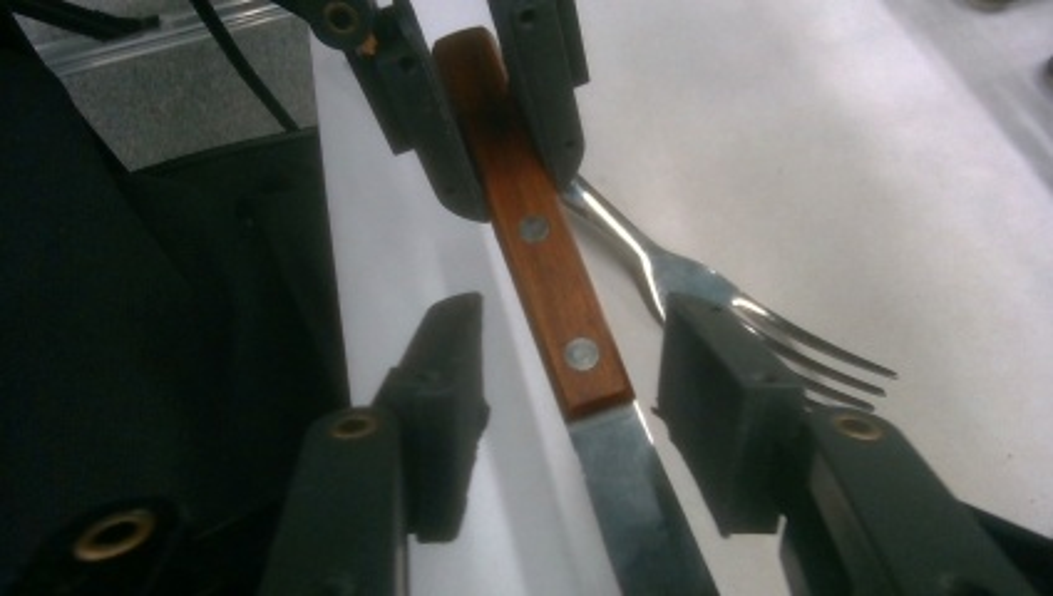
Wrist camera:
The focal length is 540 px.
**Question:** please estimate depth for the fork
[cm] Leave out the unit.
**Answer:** 15.8

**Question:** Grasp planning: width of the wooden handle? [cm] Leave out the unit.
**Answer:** 1.3

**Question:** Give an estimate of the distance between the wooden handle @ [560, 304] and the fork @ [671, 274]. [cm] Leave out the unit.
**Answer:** 7.1

